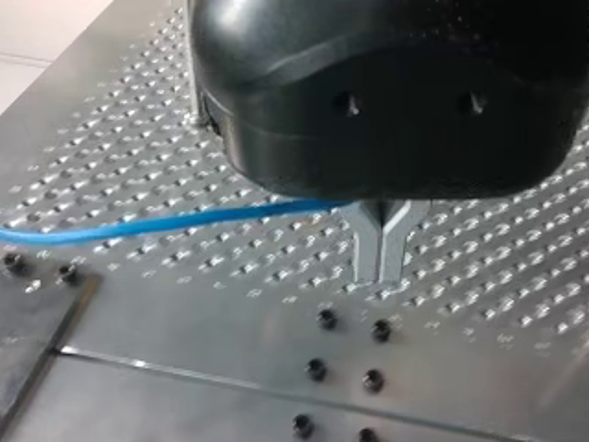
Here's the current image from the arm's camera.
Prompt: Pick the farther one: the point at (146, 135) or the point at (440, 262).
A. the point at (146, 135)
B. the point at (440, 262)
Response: A. the point at (146, 135)

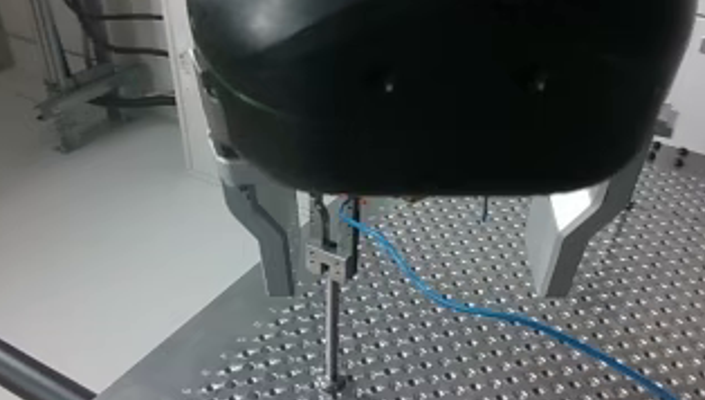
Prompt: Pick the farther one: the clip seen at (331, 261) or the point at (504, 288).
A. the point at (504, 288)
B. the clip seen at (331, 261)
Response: A. the point at (504, 288)

